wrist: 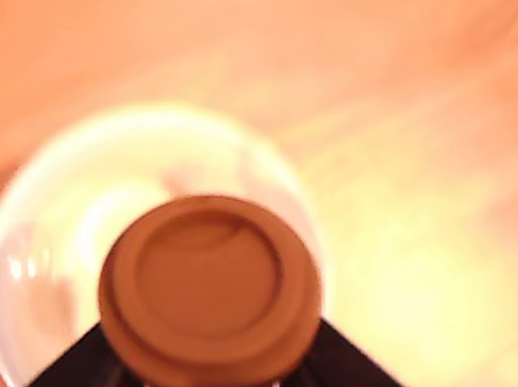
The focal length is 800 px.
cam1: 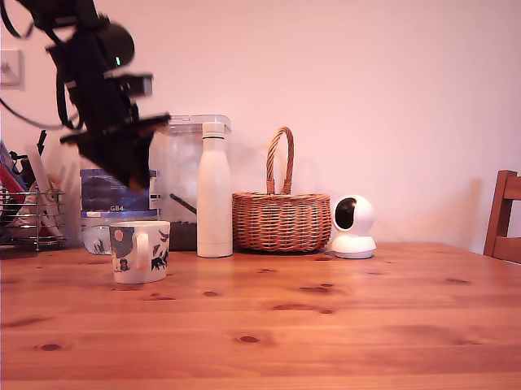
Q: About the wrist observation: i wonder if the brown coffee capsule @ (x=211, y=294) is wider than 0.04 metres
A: No
